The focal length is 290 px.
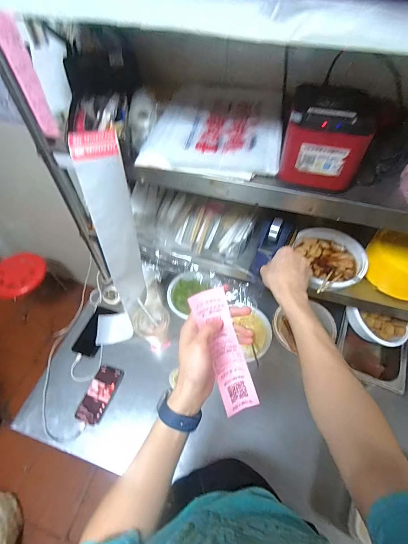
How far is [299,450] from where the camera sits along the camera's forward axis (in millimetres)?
681

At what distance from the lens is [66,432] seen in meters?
0.718

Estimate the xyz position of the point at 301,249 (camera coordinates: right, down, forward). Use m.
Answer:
(0.237, -0.054, 0.691)

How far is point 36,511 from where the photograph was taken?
1.206 meters

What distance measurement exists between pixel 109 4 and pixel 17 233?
180.5 cm

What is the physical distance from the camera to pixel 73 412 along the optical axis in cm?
74.4

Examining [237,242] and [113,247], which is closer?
[113,247]

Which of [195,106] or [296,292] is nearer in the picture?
[296,292]

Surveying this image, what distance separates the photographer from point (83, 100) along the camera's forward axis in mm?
609

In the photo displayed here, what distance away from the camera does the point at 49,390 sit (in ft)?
2.525

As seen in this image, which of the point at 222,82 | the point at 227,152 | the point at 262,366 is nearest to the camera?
the point at 227,152

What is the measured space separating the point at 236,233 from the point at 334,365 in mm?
435

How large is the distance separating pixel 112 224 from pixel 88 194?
0.081 m

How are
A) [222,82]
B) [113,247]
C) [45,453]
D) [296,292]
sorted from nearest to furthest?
[296,292], [113,247], [222,82], [45,453]

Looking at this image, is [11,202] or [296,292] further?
[11,202]

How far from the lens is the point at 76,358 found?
32.19 inches

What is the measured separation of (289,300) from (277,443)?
45.6 cm

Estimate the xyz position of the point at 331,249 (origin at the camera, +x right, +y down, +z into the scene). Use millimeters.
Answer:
(305, -53, 686)

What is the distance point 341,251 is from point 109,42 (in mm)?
695

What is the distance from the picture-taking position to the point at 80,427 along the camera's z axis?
0.720 meters

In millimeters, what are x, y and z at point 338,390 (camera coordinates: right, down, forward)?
(173, 152, 369)

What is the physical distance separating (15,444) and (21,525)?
314 mm

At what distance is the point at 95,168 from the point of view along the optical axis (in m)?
0.497
